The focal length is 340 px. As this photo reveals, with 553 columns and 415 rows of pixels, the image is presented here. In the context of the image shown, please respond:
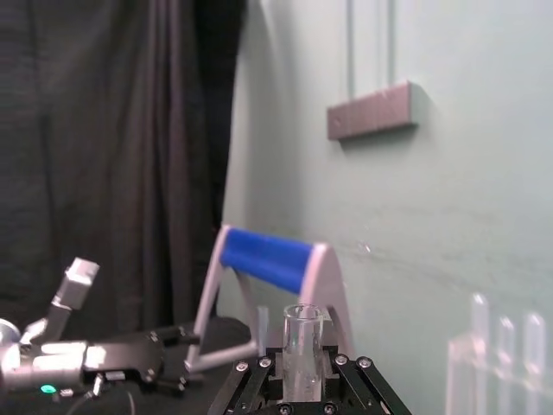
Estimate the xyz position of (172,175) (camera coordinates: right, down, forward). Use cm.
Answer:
(-31.9, -11.3, 100.8)

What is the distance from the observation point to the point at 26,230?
1106 millimetres

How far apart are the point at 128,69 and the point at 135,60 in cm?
3.9

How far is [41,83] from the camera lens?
3.580ft

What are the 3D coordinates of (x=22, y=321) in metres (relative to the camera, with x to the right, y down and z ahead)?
(-0.856, 0.360, 1.122)

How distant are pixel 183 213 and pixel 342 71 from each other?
23.73 inches

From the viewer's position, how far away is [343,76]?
0.918m

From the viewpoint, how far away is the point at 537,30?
0.553 m

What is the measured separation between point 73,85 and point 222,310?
1047 mm

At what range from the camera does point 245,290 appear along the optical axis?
2.251 feet

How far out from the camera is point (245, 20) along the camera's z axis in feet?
4.457

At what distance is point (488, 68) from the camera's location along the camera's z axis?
0.615 m

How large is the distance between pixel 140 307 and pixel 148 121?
2.093 ft

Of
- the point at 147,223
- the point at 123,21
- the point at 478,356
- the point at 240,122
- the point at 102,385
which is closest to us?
the point at 478,356

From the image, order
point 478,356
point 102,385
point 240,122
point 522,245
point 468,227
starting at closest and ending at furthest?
1. point 478,356
2. point 102,385
3. point 522,245
4. point 468,227
5. point 240,122

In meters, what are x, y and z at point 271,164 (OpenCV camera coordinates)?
(-0.030, -0.175, 1.238)

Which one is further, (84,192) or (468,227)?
(84,192)

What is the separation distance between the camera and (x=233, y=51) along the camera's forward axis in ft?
4.304

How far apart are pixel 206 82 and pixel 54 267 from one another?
839 mm

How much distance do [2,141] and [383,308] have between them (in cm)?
124.1

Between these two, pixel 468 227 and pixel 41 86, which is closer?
pixel 468 227

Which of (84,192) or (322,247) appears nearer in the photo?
(322,247)

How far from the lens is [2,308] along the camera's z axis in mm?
1097
